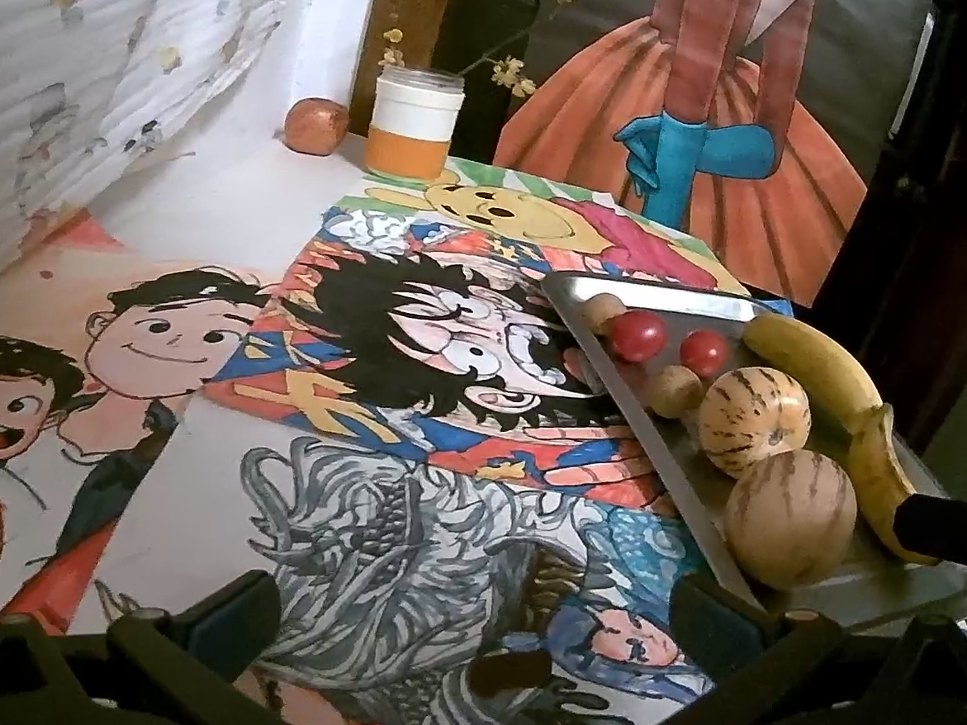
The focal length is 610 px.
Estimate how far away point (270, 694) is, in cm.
13.5
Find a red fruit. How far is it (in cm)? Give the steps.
Pixel: (635, 333)
Opposite edges: (628, 311), (647, 359)
Span in the image = √((647 − 628)² + (359 − 311)²) = 52 px
Real span ≈ 2.9 cm
Depth = focal length × real span ÷ span in the image = 610 × 2.9 ÷ 52 = 34.0 cm
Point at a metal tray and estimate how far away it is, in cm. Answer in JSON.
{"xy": [874, 589], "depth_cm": 22.8}
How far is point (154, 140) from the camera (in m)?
0.306
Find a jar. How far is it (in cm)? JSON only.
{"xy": [415, 113], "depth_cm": 50.7}
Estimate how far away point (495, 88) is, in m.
0.781
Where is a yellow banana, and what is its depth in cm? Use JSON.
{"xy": [832, 377], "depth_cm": 32.5}
